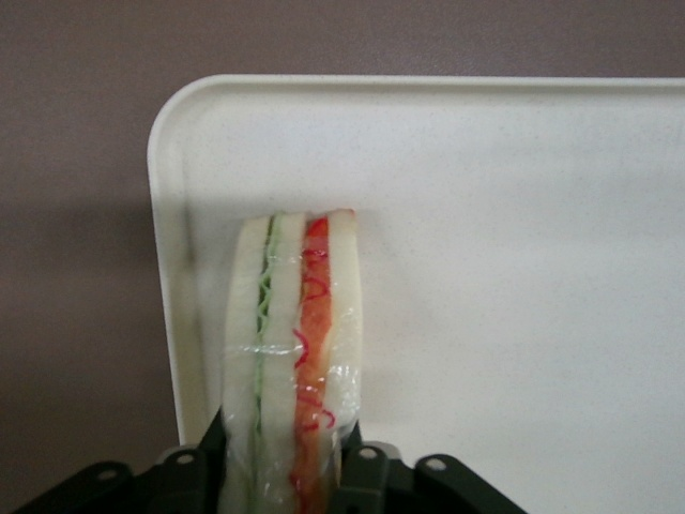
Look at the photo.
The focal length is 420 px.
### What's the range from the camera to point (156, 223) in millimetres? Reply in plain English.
The camera is 176 millimeters from point (156, 223).

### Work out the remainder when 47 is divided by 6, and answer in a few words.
The remainder is 5

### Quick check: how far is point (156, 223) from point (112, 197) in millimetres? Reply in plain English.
Roughly 26 millimeters.

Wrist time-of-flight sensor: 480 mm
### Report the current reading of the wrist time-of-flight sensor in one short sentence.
The wrist time-of-flight sensor reads 480 mm.

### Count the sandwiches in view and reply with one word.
One

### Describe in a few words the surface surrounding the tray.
A plain brownish-grey surface

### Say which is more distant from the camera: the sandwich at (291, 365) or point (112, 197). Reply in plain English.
Point (112, 197), it's more distant.

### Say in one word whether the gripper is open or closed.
Open

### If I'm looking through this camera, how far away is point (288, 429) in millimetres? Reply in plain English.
It's 124 millimeters away.

